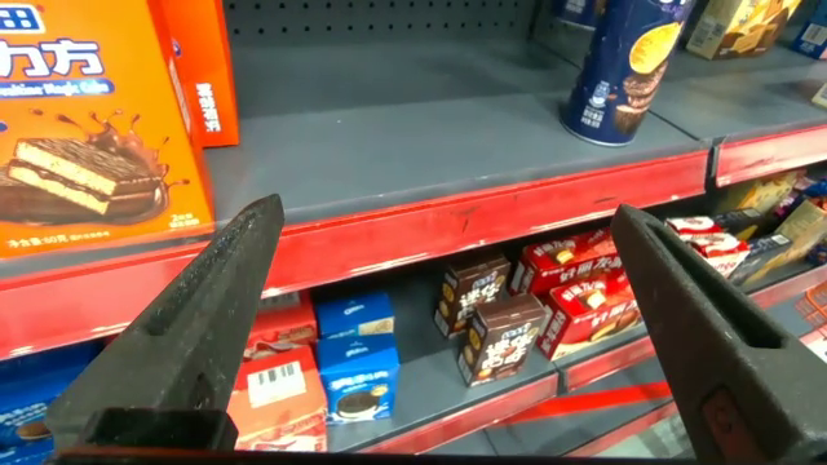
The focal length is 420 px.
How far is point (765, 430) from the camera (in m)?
0.069
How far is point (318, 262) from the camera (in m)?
0.273
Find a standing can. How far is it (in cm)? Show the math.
Position in the image: (618, 84)
Opposite edges: (589, 49), (662, 79)
Span in pixels = √((662 - 589)² + (79 - 49)²) = 79 px
True span ≈ 6.4 cm
Depth = focal length × true span / span in pixels = 420 × 6.4 / 79 = 34.0 cm
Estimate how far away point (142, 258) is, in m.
0.231
